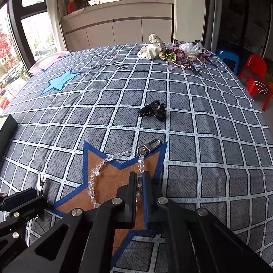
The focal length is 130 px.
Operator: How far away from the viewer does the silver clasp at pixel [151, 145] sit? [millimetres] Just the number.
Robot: 155
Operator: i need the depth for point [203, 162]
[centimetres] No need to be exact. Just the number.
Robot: 14
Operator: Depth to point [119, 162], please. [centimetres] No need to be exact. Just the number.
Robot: 15
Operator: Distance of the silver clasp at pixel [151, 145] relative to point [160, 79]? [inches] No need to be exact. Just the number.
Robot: 6
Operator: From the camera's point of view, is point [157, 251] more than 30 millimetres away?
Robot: Yes.
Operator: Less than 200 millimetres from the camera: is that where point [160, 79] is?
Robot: No.
